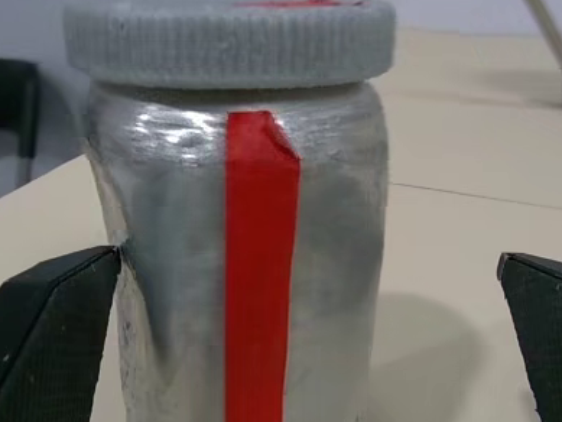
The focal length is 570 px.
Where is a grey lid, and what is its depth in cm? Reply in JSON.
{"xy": [311, 42], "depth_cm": 7.9}
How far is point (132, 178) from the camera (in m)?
0.086
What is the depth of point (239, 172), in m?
0.080
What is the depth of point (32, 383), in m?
0.067
